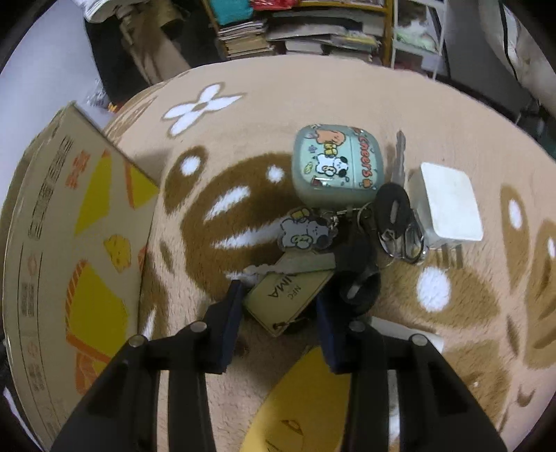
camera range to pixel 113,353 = 0.09 m
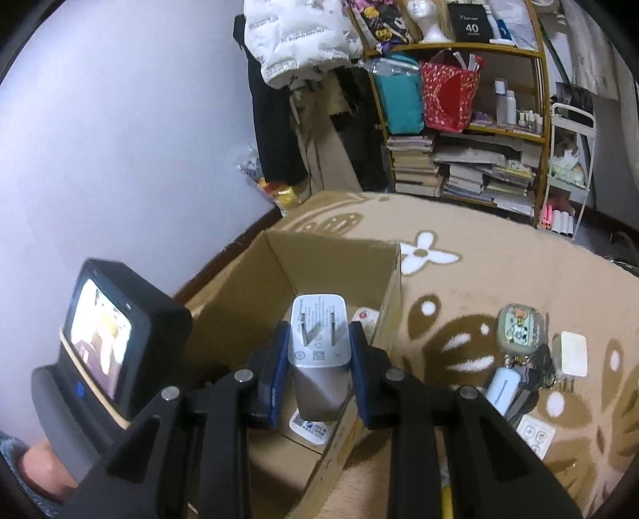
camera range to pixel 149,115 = 0.71 m
